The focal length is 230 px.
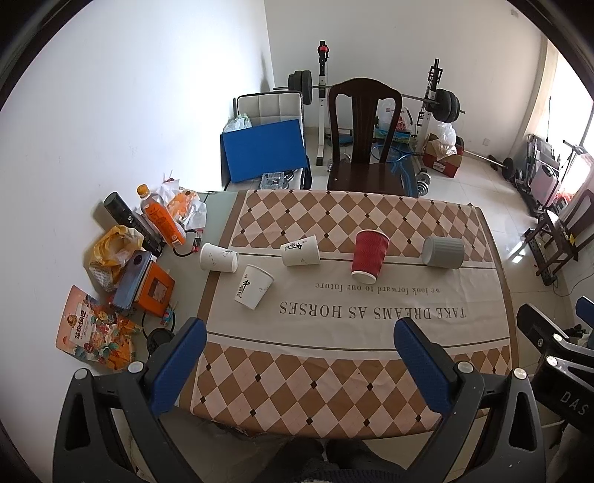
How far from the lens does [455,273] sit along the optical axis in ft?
1.777

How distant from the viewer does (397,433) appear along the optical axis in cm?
34.6

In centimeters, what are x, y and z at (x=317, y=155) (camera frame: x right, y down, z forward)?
(18.0, -89.9, 199.6)

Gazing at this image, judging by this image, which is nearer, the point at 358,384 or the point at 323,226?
the point at 358,384

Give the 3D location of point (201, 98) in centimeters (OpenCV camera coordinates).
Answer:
(-45.1, -71.1, 81.1)

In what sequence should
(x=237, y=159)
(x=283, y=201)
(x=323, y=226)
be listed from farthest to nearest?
(x=237, y=159)
(x=283, y=201)
(x=323, y=226)

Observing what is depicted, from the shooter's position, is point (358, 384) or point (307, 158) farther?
point (307, 158)

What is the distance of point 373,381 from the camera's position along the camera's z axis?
1.386 feet

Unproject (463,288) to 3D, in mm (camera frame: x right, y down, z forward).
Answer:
(464, 104, 514)

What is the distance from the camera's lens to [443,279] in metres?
0.537

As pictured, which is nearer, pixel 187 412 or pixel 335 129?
pixel 187 412

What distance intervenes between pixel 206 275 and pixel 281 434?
1.476ft

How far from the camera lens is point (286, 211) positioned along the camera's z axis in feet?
2.295

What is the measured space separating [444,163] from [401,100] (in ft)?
3.851

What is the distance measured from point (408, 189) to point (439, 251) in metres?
1.307

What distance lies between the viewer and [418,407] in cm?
37.2

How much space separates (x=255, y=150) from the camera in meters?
1.161

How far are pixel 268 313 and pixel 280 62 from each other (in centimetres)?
230.2

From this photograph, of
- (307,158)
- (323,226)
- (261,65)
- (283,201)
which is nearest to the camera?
(323,226)

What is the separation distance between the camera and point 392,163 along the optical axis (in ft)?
5.561

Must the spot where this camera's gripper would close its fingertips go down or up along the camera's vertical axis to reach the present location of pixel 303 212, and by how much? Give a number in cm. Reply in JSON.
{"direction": "up", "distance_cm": 15.4}

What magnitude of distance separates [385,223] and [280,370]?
501mm

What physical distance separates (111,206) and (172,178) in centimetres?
36.3

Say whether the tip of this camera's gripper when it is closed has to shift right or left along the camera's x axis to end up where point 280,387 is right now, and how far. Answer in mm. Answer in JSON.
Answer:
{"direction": "left", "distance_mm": 38}

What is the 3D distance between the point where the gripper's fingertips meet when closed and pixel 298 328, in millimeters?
400

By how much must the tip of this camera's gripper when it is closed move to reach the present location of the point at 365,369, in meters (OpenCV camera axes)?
(0.148, 0.224, 0.309)

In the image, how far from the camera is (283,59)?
5.355 feet
